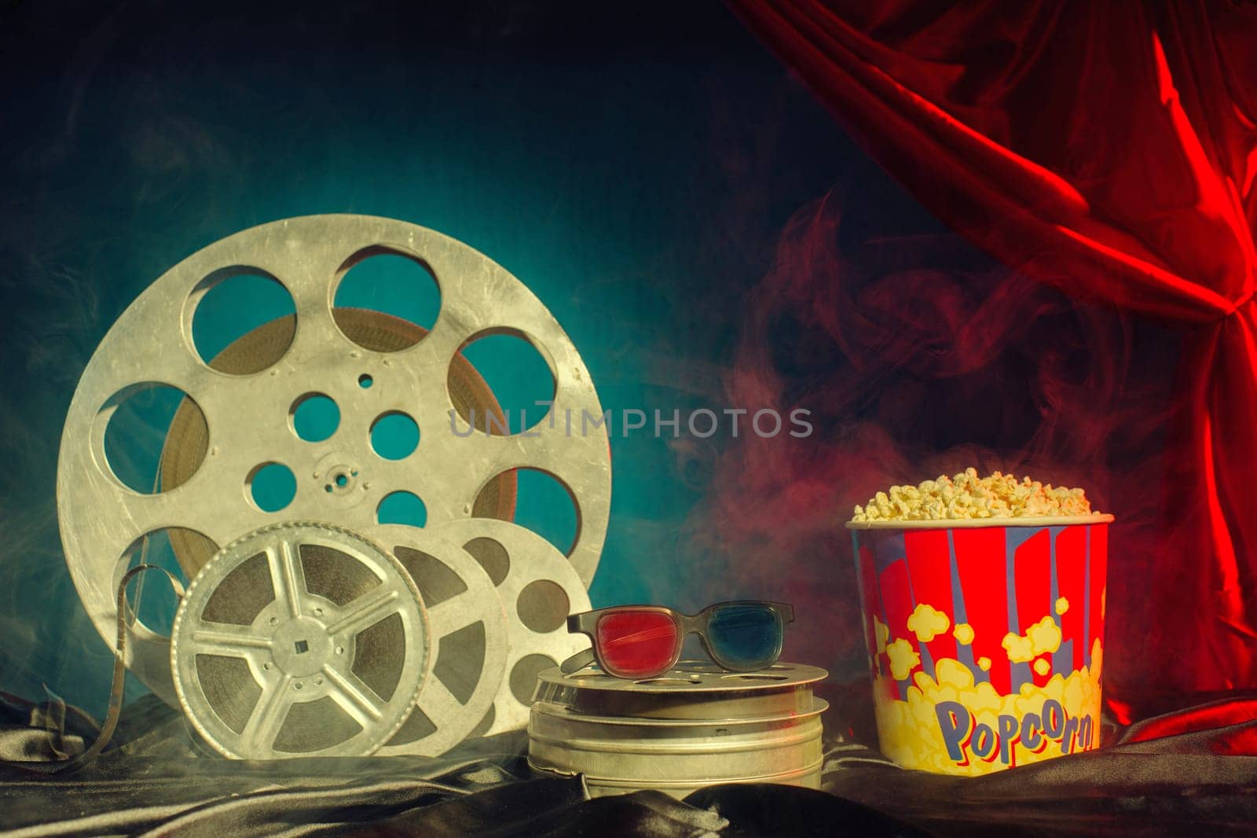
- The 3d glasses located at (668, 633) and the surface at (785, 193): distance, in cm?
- 48.2 cm.
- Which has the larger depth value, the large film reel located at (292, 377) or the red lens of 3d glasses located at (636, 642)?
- The large film reel.
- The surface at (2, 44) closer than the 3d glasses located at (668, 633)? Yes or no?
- No.
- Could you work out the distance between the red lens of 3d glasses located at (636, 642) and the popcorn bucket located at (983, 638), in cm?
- 22.7 cm.
